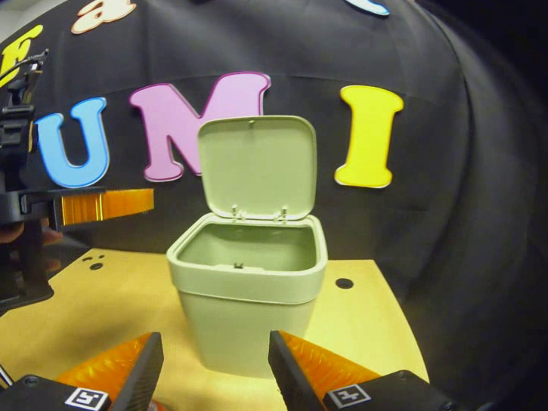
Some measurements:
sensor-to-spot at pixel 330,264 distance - 29.0 in
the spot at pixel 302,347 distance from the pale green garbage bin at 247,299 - 6.0 in
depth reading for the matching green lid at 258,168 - 15.6 in
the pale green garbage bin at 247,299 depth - 10.1 in
